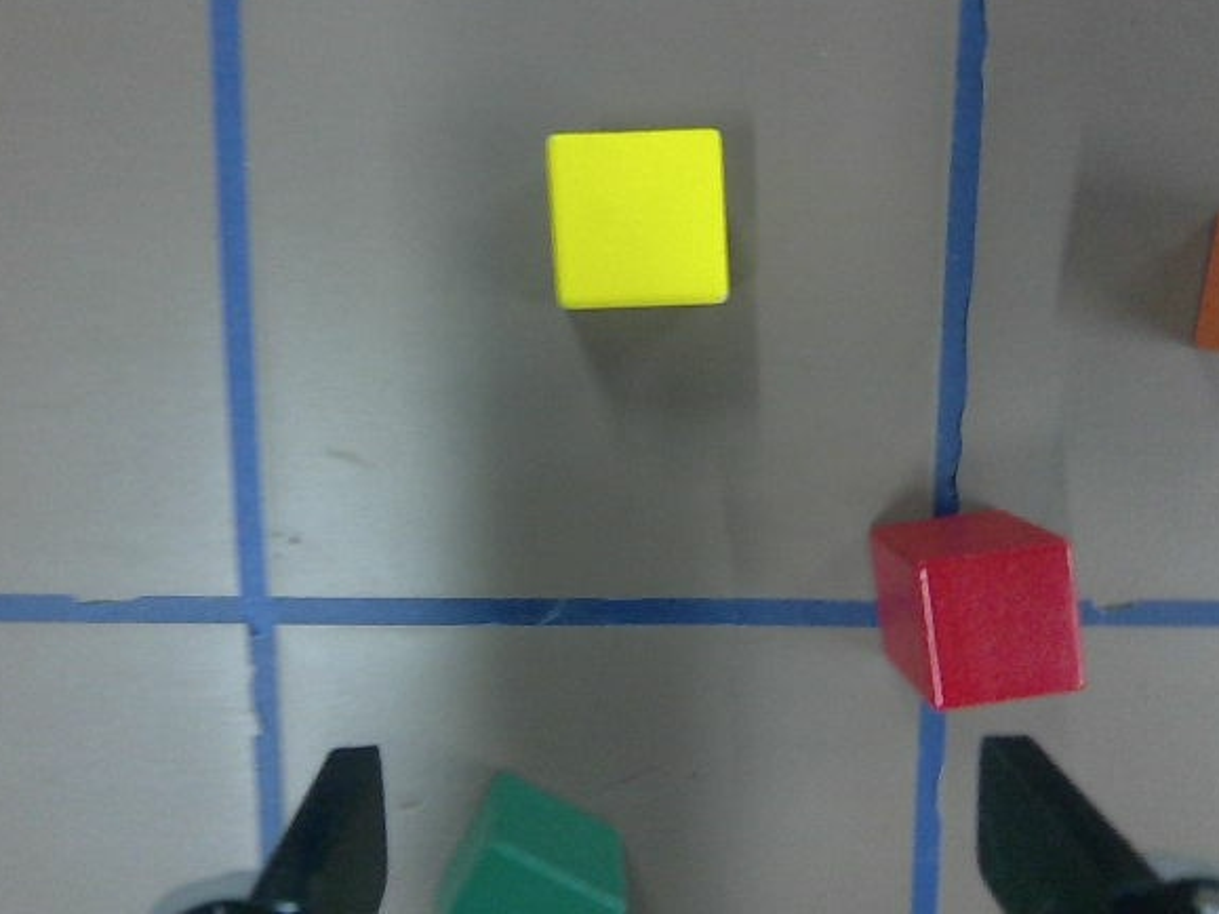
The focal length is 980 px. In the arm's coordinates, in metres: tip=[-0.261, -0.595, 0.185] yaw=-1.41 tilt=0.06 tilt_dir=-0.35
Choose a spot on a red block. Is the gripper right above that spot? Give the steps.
Red block: at (977, 599)
Spot straight below the gripper: (622, 545)
Error right in the image: about 0.106 m
Error up in the image: about -0.009 m
Image right, in the arm's axes = (cos(yaw), sin(yaw)) = (cos(-1.41), sin(-1.41)) = (0.160, -0.987)
Image up, in the arm's axes = (-sin(yaw), cos(yaw)) = (0.987, 0.160)
Move = error right * image right + error up * image up = 0.106 * (0.160, -0.987) + (-0.009) * (0.987, 0.160) = (0.008, -0.106) m
Goal = tip + move = (-0.261, -0.595) + (0.008, -0.106) = (-0.253, -0.701) m
Length of the move = sqrt(0.008^2 + (-0.106)^2) = 0.106 m
Lined up (within 0.02 m)? 0.106 >= 0.02, so no
